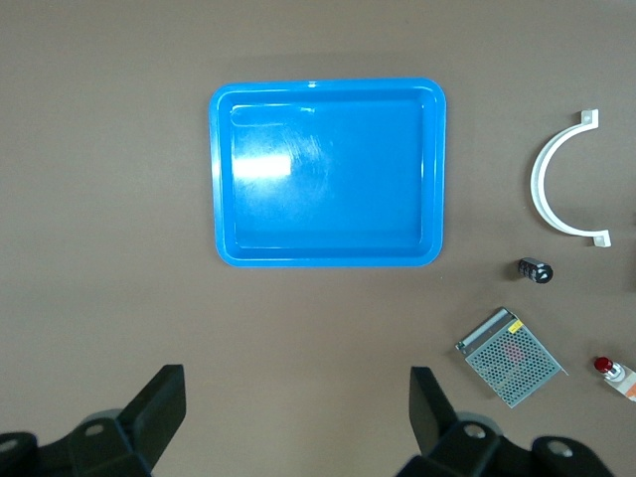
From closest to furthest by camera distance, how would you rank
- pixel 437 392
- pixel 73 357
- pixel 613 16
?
pixel 437 392 < pixel 613 16 < pixel 73 357

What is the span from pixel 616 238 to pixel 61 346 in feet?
2.97

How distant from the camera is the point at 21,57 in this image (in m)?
0.58

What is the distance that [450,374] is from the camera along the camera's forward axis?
2.037ft

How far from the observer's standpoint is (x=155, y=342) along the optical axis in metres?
0.63

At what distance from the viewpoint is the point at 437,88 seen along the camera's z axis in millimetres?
530

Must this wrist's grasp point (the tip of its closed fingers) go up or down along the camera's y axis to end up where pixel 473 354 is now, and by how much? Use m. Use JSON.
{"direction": "down", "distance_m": 0.105}

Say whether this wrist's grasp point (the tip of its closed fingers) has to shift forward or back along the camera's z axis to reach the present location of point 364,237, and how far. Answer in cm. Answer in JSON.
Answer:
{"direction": "forward", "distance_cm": 42.9}

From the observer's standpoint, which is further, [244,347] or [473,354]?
[244,347]

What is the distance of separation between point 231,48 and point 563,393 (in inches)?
29.45

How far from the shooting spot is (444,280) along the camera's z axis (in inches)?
23.58

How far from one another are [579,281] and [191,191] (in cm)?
61.7

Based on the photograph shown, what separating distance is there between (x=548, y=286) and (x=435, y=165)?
0.26m

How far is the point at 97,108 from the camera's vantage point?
1.914 ft

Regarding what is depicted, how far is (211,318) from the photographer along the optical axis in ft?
2.05

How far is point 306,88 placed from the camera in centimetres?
53.9

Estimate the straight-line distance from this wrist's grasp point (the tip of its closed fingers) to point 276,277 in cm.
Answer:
44.9

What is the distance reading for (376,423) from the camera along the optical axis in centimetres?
63.9

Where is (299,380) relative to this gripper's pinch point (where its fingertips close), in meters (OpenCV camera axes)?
(-0.025, 0.164, 0.469)

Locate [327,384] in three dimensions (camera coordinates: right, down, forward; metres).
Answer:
(0.010, 0.232, 0.632)

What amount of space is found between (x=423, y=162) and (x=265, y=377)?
0.42 metres

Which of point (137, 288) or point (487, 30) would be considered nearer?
point (487, 30)

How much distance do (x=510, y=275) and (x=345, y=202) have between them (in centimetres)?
28.0

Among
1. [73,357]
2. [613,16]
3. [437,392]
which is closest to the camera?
[437,392]

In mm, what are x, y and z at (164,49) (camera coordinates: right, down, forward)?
(-233, -288, 567)

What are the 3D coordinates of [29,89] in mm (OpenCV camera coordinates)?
(-446, -234, 584)
